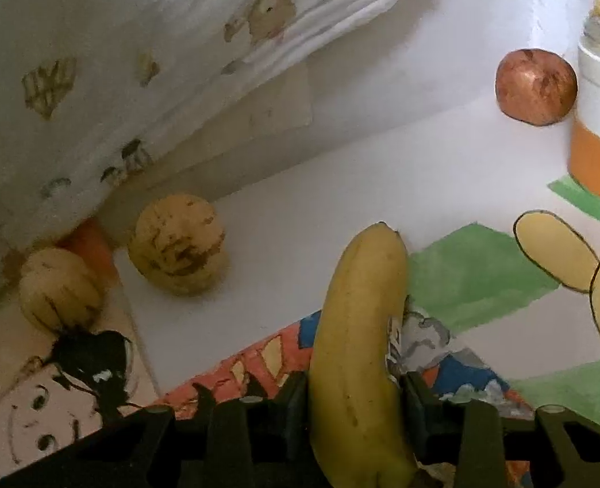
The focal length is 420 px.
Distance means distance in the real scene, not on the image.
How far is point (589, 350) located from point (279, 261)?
0.536ft

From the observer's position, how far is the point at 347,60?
0.276m

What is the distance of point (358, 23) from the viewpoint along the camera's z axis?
0.236 metres

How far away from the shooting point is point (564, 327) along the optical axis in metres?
0.165

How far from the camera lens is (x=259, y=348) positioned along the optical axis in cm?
19.4

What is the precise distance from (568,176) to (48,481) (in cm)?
29.9

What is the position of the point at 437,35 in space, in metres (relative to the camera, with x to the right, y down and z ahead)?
(0.099, -0.161, 0.289)

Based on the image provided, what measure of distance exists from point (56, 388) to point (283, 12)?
0.783ft

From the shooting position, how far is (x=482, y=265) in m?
0.202

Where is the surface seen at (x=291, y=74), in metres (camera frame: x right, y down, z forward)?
(-0.008, -0.111, 0.267)

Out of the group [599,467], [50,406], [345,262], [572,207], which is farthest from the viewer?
[572,207]

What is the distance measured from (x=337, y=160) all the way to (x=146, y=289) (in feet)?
0.499

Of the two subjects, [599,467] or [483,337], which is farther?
[483,337]

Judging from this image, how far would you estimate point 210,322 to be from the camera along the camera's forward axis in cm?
21.3

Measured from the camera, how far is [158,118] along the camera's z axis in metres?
0.224

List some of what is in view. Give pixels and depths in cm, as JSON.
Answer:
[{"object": "hanging patterned cloth", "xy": [121, 27], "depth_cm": 19.3}, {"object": "yellow banana", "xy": [357, 343], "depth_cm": 13.1}, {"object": "reddish round fruit", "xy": [535, 87], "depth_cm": 26.4}]

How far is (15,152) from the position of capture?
0.195 metres

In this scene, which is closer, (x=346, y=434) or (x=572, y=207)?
(x=346, y=434)
